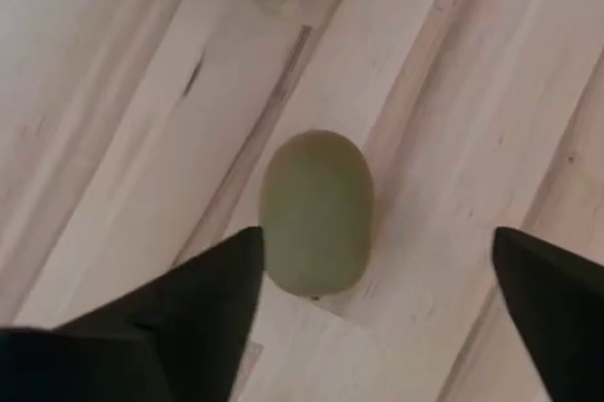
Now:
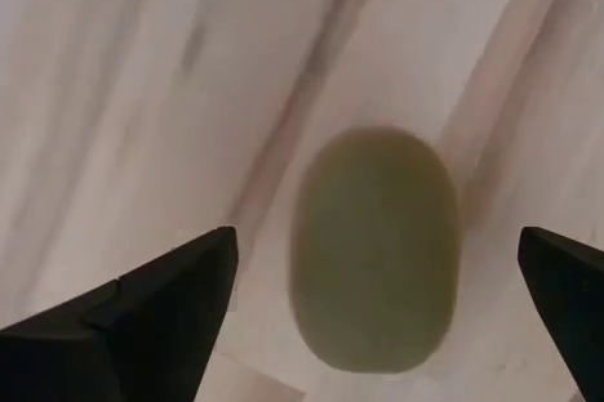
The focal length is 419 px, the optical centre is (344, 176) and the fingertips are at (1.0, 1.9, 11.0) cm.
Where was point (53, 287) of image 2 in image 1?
[58, 265]
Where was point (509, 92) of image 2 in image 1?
[408, 118]
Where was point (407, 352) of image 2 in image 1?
[338, 279]
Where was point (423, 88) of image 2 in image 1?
[353, 110]
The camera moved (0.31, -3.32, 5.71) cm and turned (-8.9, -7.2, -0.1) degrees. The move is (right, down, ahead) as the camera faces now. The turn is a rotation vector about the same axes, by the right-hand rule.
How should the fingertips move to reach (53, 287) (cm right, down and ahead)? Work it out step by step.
Same point in image 1: (58, 265)
Lens distortion: small
With the camera's turn undone = (58, 265) rotated by (8.9, 7.2, 0.1) degrees = (134, 194)
Disparity in y = 194 - 287 = -93 px
Pixels from centre = 194 - 176 = 18 px
Depth = (focal length · move down - pixels from centre · move ahead) / disparity = (419 · (-3.32) - 18 · 5.71) / (-93) = (-1391.08 - 102.78) / (-93) = -1493.86 / (-93) = 16.1 cm
Right of the camera = (x - centre x) · depth / focal length = (53 - 344) · 16.1 / 419 = -11.2 cm
Down from the camera = (y - centre y) · depth / focal length = (287 - 176) · 16.1 / 419 = 4.3 cm
From the fingertips = (right, down, depth) - fingertips = (-11.2, 4.3, 16.1) - (1.0, 1.9, 11.0) = (-12.2, 2.4, 5.1) cm
Between the fingers? no
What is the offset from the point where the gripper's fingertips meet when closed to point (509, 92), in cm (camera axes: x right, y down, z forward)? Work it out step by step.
Same point in image 1: (408, 118)
Lens distortion: small
With the camera's turn undone = (408, 118) rotated by (8.9, 7.2, 0.1) degrees = (467, 47)
Disparity in y = 47 - 92 = -45 px
Pixels from centre = 47 - 176 = -129 px
Depth = (focal length · move down - pixels from centre · move ahead) / disparity = (419 · (-3.32) - (-129) · 5.71) / (-45) = (-1391.08 - (-736.59)) / (-45) = -654.49 / (-45) = 14.5 cm
Right of the camera = (x - centre x) · depth / focal length = (509 - 344) · 14.5 / 419 = 5.7 cm
Down from the camera = (y - centre y) · depth / focal length = (92 - 176) · 14.5 / 419 = -2.9 cm
From the fingertips = (right, down, depth) - fingertips = (5.7, -2.9, 14.5) - (1.0, 1.9, 11.0) = (4.7, -4.8, 3.5) cm
Between the fingers? no
